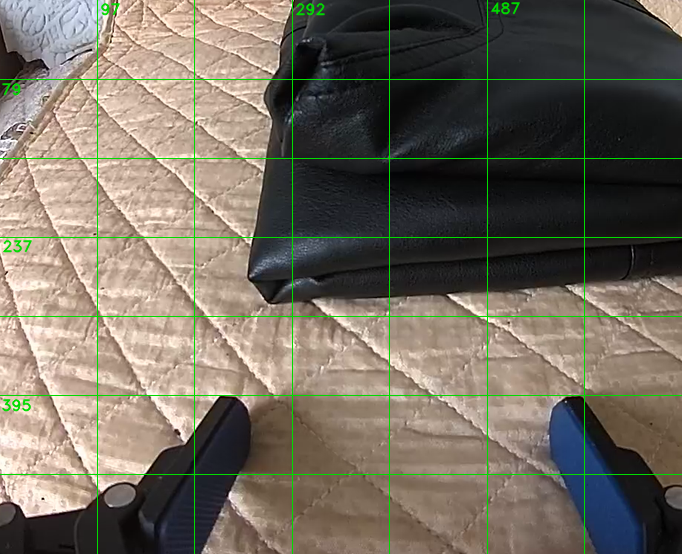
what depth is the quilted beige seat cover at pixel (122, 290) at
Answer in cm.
Roughly 15.2 cm.

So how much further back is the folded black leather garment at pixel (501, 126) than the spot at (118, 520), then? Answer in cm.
Roughly 4.1 cm.

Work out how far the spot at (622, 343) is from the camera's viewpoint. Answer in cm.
Roughly 12.2 cm.

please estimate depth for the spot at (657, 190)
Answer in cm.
Roughly 11.3 cm.

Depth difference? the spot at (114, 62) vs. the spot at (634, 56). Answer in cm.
Roughly 15.6 cm.

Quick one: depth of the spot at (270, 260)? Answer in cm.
Roughly 13.5 cm.

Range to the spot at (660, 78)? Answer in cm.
Roughly 12.2 cm.

